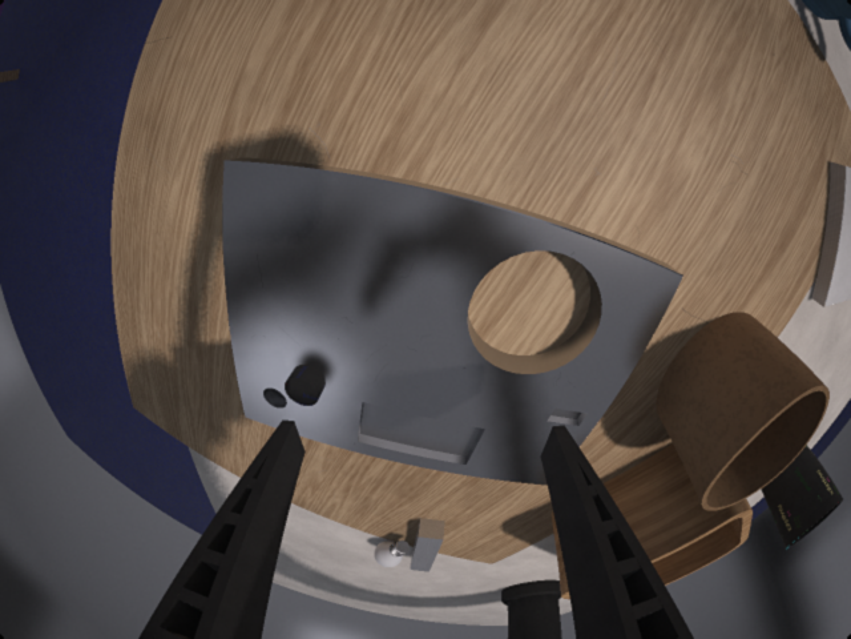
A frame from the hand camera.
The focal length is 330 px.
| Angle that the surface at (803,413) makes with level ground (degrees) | 90 |
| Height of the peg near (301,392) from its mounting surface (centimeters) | 1 |
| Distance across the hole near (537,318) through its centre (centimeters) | 5 |
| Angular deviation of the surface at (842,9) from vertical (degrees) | 3 |
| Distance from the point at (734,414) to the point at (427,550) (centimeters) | 25 |
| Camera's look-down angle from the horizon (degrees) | 60 |
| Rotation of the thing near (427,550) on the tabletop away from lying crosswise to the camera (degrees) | 84 |
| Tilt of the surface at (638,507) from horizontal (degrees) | 90 |
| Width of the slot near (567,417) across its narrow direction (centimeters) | 1 |
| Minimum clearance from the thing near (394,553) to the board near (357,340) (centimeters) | 13 |
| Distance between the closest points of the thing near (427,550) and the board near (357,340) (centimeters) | 9 |
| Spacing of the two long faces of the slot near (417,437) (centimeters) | 3 |
